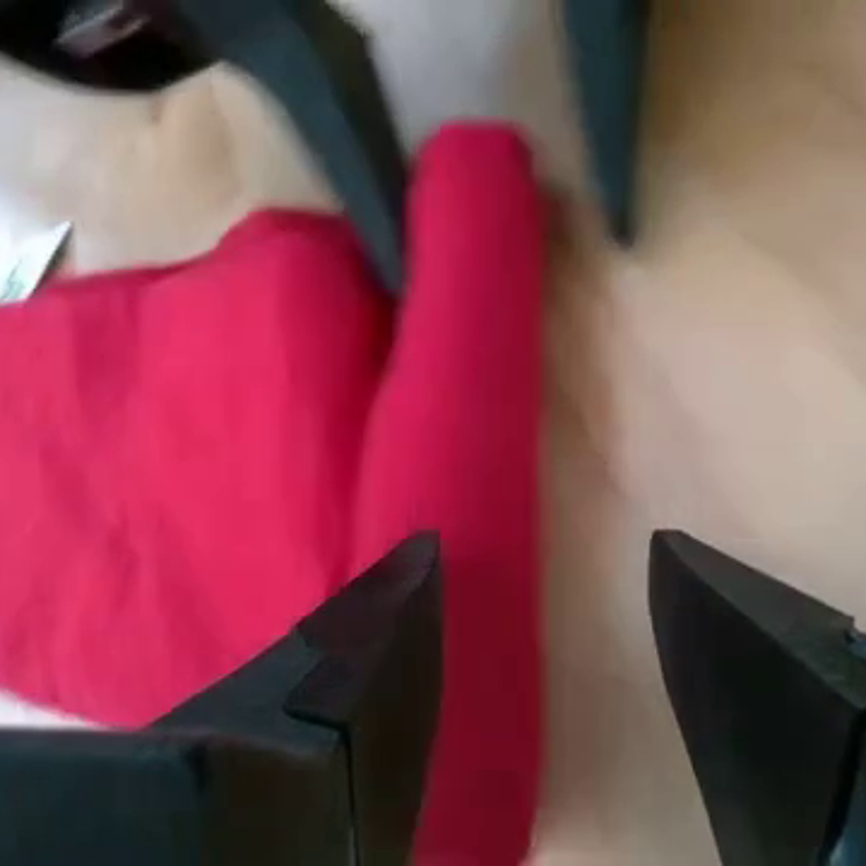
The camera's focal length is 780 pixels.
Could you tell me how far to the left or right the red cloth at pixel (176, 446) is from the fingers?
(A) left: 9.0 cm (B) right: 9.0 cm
(A)
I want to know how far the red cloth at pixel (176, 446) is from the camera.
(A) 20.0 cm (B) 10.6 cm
(A)
